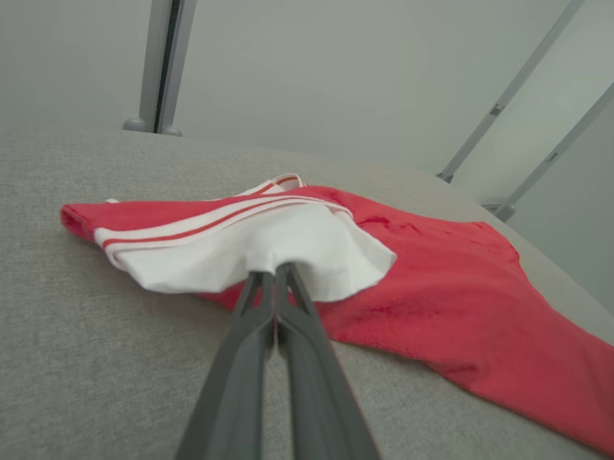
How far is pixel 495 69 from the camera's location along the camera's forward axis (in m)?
0.944

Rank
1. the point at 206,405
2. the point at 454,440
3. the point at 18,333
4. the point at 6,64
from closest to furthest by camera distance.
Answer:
the point at 206,405
the point at 18,333
the point at 454,440
the point at 6,64

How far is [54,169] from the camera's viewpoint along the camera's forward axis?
0.638 ft

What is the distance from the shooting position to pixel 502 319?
208 millimetres

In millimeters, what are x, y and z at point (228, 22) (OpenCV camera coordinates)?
(-133, -354, 531)

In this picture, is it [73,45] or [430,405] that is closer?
[430,405]

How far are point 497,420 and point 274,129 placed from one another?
0.660m

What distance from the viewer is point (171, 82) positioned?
0.547 meters

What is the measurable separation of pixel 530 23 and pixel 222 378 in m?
1.189

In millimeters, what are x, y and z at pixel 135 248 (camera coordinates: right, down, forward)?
(-76, 8, 132)

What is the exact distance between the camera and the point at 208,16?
50.9 centimetres

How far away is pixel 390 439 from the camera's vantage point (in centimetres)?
15.0

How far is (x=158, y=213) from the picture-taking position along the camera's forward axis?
15.4cm

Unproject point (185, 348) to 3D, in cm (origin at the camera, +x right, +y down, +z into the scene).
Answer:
(-5.6, 5.5, 13.8)

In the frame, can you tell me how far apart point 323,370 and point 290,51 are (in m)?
0.671

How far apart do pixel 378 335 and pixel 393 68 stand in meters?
0.751

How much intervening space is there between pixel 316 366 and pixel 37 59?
2.017 ft

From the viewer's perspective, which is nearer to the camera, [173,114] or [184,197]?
[184,197]

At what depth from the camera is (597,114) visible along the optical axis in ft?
3.225

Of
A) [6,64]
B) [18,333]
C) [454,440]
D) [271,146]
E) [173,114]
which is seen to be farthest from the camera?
[271,146]

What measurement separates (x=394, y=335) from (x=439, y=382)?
0.045 meters

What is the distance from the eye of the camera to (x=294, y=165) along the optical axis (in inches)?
14.59

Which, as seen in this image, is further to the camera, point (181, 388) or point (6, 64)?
point (6, 64)
